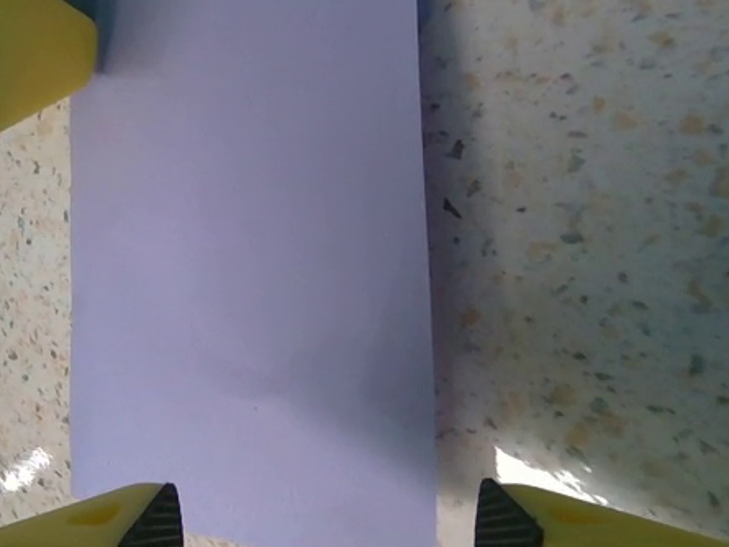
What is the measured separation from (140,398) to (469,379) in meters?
0.089

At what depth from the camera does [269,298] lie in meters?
0.136

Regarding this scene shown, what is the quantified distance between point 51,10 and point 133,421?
10.0 cm

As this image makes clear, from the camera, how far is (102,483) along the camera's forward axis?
173mm

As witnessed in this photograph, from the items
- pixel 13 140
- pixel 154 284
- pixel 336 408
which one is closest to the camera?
pixel 336 408

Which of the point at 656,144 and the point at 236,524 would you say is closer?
the point at 656,144

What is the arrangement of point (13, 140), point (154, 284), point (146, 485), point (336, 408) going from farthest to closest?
point (13, 140), point (154, 284), point (336, 408), point (146, 485)

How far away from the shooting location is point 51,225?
0.554 ft

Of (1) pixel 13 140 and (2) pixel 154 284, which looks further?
(1) pixel 13 140

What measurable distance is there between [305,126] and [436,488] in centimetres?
7.4

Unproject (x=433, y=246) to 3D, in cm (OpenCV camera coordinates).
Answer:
(1.2, -0.5, 11.7)

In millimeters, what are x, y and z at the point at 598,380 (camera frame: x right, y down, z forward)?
(38, 17, 106)

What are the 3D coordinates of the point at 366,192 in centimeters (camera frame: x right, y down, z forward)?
(0.0, -1.5, 12.2)

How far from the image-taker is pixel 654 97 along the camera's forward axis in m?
0.097

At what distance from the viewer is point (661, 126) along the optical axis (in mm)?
97

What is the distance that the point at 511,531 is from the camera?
0.080m

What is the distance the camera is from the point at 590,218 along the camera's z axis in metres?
0.104

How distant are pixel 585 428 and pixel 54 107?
14.6 centimetres

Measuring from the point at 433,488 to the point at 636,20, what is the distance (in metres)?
0.087

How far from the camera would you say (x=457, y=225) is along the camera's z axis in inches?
4.50

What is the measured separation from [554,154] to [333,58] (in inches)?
1.79

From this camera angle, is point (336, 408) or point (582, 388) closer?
point (582, 388)

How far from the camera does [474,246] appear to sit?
11.3 cm
